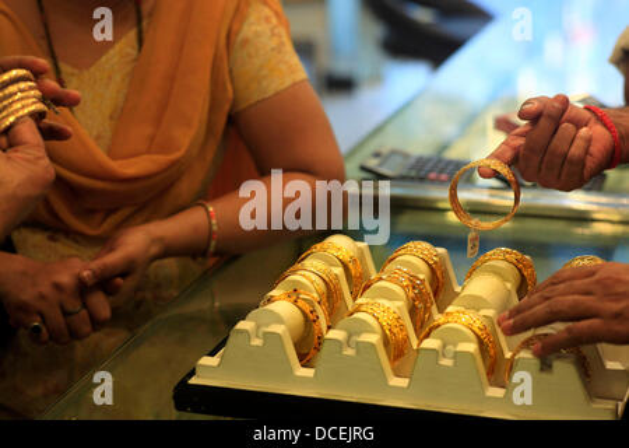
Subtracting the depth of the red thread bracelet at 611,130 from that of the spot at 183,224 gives 187 mm.
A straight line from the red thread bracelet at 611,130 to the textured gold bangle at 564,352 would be 274 mm long.
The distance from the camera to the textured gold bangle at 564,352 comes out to 993 mm.
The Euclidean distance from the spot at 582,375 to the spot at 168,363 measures 334 mm.
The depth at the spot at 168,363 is 1104 mm.
